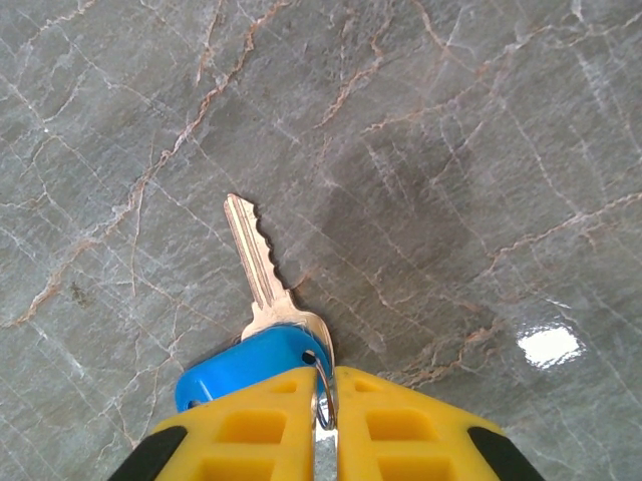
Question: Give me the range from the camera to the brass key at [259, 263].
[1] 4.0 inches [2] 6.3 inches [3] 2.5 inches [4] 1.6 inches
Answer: 1

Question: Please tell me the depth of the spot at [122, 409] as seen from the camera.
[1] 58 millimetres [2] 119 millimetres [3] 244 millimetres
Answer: 2

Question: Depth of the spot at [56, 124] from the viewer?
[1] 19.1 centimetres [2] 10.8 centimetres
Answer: 2

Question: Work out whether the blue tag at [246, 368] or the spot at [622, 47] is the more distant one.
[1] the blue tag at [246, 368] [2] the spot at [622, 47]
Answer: 1

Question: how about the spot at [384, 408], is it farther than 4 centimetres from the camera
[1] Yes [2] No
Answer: 1

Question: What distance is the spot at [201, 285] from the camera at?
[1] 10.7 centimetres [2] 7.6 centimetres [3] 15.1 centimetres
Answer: 1

